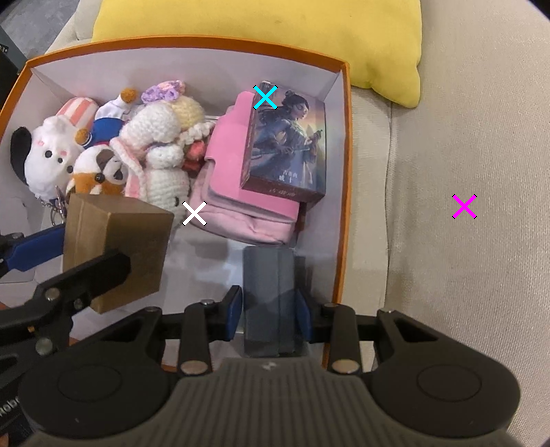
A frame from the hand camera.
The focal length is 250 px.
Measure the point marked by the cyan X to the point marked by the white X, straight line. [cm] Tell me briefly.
About 10.5 centimeters, straight-line.

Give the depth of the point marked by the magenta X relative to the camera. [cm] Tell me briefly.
19.5 centimeters, roughly.

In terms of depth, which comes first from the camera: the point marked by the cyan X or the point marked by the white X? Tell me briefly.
Looks like the point marked by the cyan X.

